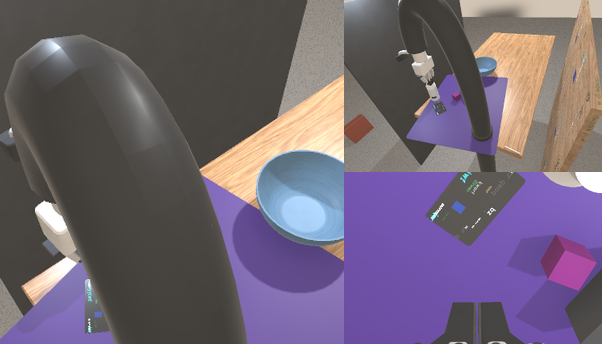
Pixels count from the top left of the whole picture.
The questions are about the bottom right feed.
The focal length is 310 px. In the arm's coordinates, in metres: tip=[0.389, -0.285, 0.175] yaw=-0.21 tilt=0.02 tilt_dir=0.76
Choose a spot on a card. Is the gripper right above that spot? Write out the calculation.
Card: pixel (475, 196)
Going straight down, the gripper lands at: (474, 203)
Offset right in the picture: about 0.002 m
Offset up in the picture: about 0.006 m
Picture right, in the arm's axes = (cos(yaw), sin(yaw)) = (cos(-0.21), sin(-0.21)) = (0.978, -0.208)
Picture up, in the arm's axes = (-sin(yaw), cos(yaw)) = (0.208, 0.978)
Move = offset right * picture right + offset up * picture up = 0.002 * (0.978, -0.208) + 0.006 * (0.208, 0.978) = (0.003, 0.005) m
New position = tip + move = (0.389, -0.285) + (0.003, 0.005) = (0.392, -0.280) m
Distance to move = sqrt(0.003^2 + 0.005^2) = 0.006 m
Lined up (within 0.02 m)? 0.006 < 0.02, so yes
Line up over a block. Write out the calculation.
Block: pixel (567, 262)
Going straight down, the gripper lands at: (474, 203)
Offset right in the picture: about 0.084 m
Offset up in the picture: about -0.047 m
Picture right, in the arm's axes = (cos(yaw), sin(yaw)) = (cos(-0.21), sin(-0.21)) = (0.978, -0.208)
Picture up, in the arm's axes = (-sin(yaw), cos(yaw)) = (0.208, 0.978)
Move = offset right * picture right + offset up * picture up = 0.084 * (0.978, -0.208) + (-0.047) * (0.208, 0.978) = (0.072, -0.063) m
New position = tip + move = (0.389, -0.285) + (0.072, -0.063) = (0.461, -0.348) m
Distance to move = sqrt(0.072^2 + (-0.063)^2) = 0.096 m
Lined up before moving (within 0.02 m)? 0.096 >= 0.02, so no
